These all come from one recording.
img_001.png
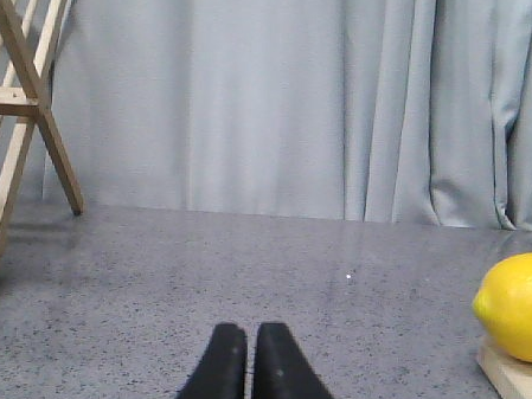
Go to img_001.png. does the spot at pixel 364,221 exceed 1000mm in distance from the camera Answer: no
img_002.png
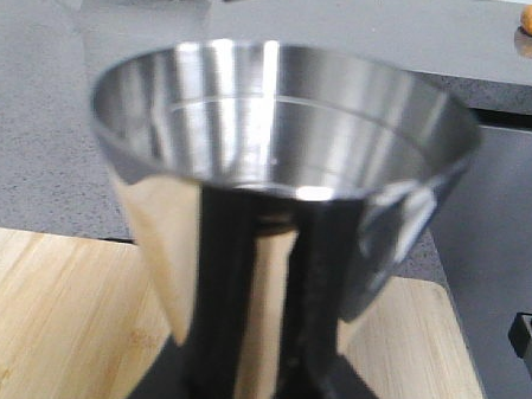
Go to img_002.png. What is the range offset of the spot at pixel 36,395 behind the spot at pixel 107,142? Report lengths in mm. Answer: about 160mm
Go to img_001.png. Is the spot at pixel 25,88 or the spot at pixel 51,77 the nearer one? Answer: the spot at pixel 25,88
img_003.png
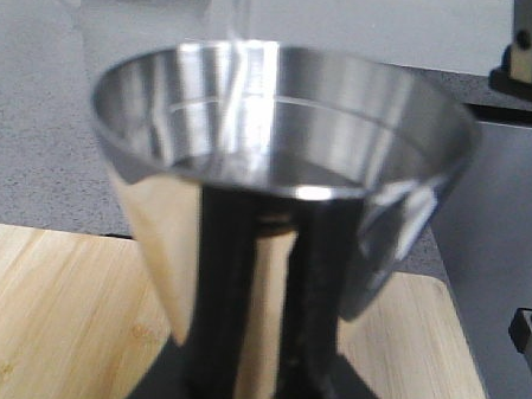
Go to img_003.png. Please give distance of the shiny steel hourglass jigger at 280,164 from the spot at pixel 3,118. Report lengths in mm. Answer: about 417mm
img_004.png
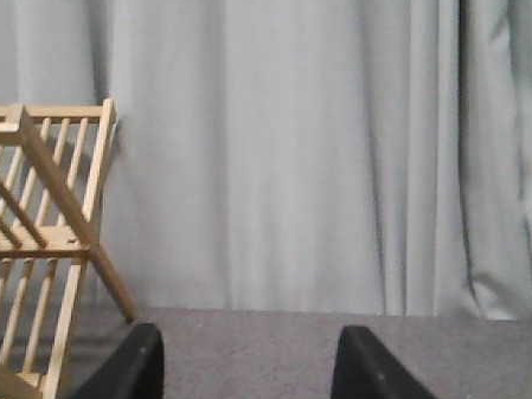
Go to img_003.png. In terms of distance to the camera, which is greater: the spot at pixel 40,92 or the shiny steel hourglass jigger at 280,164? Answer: the spot at pixel 40,92
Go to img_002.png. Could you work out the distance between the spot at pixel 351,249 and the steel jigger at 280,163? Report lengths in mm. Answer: about 62mm
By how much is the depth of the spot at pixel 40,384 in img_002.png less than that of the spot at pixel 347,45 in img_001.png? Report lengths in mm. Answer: 460mm
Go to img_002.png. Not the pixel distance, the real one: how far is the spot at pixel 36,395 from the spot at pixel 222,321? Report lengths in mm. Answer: about 195mm
